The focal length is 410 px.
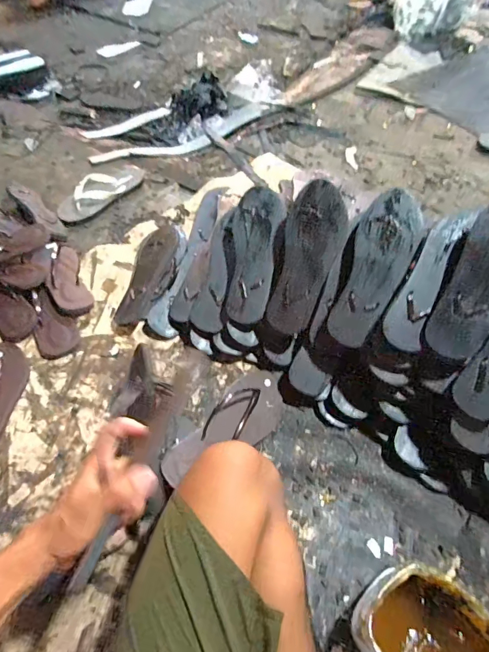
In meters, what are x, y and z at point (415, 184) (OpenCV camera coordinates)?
(0.468, -0.388, 1.118)

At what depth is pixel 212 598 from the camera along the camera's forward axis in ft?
1.34

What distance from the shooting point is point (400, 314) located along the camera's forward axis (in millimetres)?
577

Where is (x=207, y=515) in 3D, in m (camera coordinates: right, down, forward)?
(-0.040, 0.205, 0.439)

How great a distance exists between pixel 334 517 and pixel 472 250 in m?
0.43

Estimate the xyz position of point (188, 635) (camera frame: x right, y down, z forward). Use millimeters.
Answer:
(-54, 298, 393)

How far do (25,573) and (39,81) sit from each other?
173.4 centimetres

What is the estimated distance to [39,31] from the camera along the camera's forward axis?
179.1 centimetres

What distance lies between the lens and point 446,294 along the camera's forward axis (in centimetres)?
56.0

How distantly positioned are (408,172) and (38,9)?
1944mm

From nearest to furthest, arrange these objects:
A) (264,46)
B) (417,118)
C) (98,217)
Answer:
(98,217) → (417,118) → (264,46)

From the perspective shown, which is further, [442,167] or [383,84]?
[383,84]

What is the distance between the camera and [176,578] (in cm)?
41.6

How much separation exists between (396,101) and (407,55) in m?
0.32

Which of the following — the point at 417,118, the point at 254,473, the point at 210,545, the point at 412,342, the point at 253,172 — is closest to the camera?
the point at 210,545

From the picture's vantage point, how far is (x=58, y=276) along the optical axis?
33.23 inches

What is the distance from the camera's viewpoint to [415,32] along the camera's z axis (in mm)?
1591

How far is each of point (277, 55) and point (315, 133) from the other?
0.69 m

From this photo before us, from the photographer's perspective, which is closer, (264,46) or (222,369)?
(222,369)

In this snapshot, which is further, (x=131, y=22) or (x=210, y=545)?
(x=131, y=22)

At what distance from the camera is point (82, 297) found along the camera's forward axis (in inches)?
32.97

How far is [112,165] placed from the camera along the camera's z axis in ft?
3.80

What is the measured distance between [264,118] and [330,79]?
398 mm
